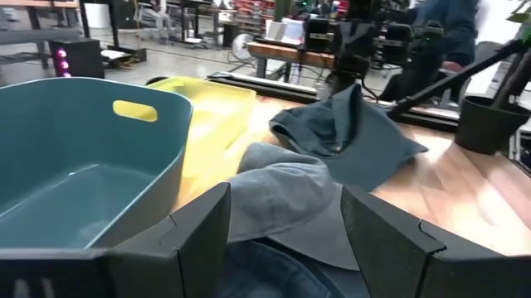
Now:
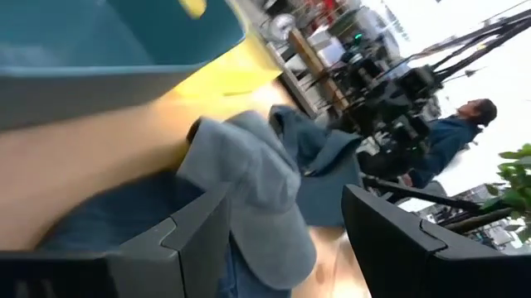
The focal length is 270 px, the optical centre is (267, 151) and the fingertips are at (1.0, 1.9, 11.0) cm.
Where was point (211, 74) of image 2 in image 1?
[203, 142]
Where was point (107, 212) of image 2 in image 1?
out of view
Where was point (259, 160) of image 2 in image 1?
[273, 183]
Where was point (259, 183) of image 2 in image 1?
[287, 199]
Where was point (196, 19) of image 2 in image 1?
[155, 120]
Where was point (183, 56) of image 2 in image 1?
[167, 155]
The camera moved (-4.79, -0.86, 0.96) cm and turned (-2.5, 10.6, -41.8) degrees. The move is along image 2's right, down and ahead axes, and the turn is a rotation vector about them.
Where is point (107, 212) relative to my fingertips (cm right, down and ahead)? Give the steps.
Match in image 1: out of view, so can't triangulate
Depth ~ 16.7 cm
Right of the camera = (x - centre x) * depth / focal length = (107 - 267) * 16.7 / 270 = -9.9 cm
Down from the camera = (y - centre y) * depth / focal length = (212 - 151) * 16.7 / 270 = 3.8 cm
Offset = (right, down, depth) - fingertips = (-9.9, 3.8, 16.7) - (1.0, 1.9, 11.0) = (-10.9, 1.9, 5.7) cm
Would the fingertips close on that exact spot? no
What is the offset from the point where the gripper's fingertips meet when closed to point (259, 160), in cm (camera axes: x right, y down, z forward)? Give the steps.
Match in image 1: (273, 183)
Lens distortion: small
With the camera's turn undone = (273, 183) rotated by (2.5, -10.6, 41.8) degrees = (208, 151)
Disparity in x = 208 - 259 = -51 px
Pixels from centre = 208 - 267 = -59 px
Depth = (focal length * move right - pixels from centre * move ahead) / disparity = (270 * (-4.79) - (-59) * 0.96) / (-51) = (-1293.3 - (-56.64)) / (-51) = -1236.66 / (-51) = 24.2 cm
Right of the camera = (x - centre x) * depth / focal length = (259 - 267) * 24.2 / 270 = -0.7 cm
Down from the camera = (y - centre y) * depth / focal length = (160 - 151) * 24.2 / 270 = 0.8 cm
Offset = (right, down, depth) - fingertips = (-0.7, 0.8, 24.2) - (1.0, 1.9, 11.0) = (-1.7, -1.1, 13.2) cm
Would the fingertips close on that exact spot? no
